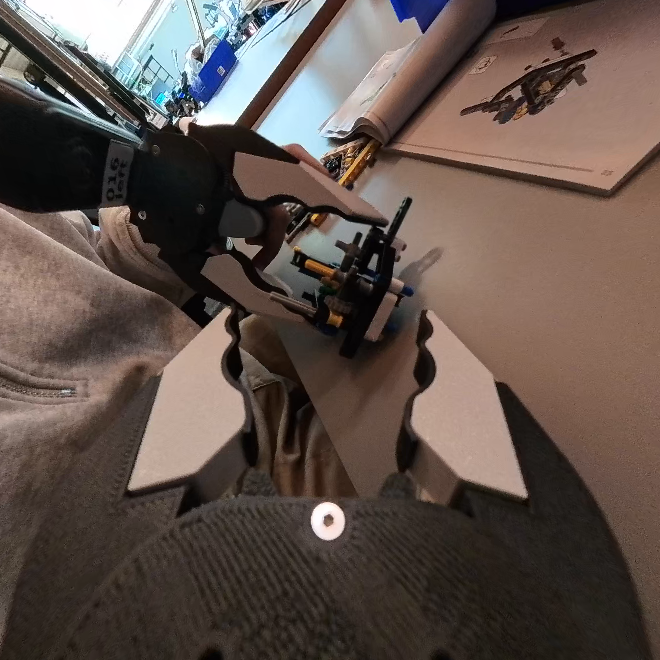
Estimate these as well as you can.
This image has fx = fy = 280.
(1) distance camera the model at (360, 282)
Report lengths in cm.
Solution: Looking through the camera, the model at (360, 282) is about 15.8 cm away.
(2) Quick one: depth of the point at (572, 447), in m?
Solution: Relative to the camera, the point at (572, 447) sits at a depth of 0.103 m.
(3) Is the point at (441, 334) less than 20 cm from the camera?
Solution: yes
